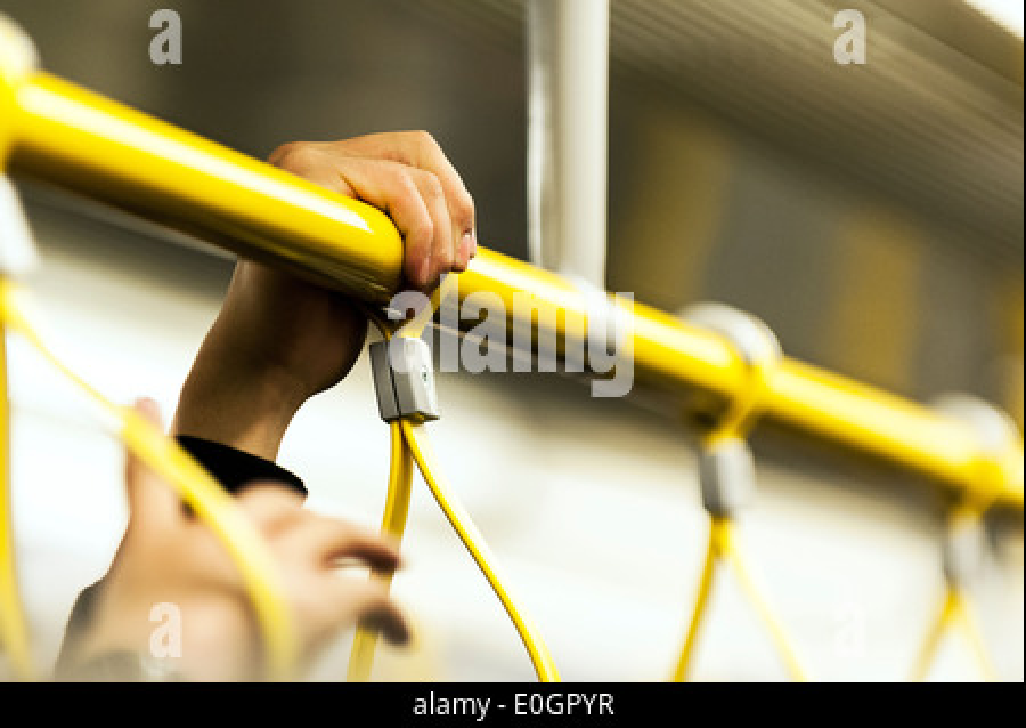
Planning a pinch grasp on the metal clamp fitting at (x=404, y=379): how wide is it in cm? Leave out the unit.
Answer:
3.0
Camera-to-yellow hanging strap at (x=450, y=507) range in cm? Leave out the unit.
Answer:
96.4
